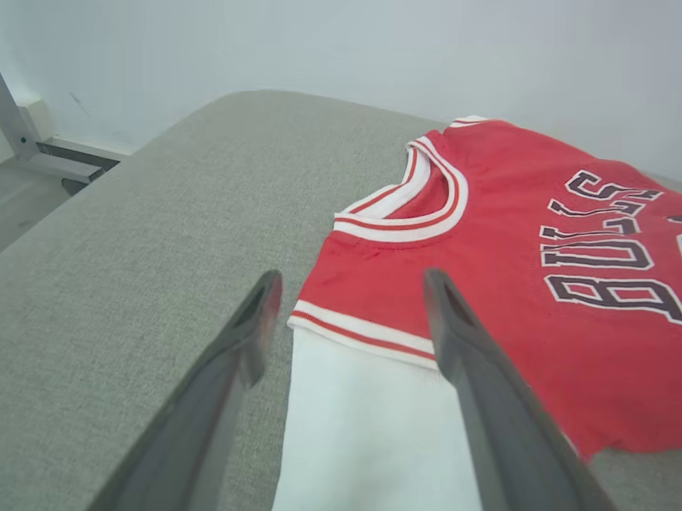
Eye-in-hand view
distance camera the spot at pixel (x=47, y=485)
Give it in metres. -> 0.145
distance camera the spot at pixel (x=513, y=346)
Give it in metres. -> 0.181
distance camera the spot at pixel (x=318, y=235)
Give it in metres. -> 0.246
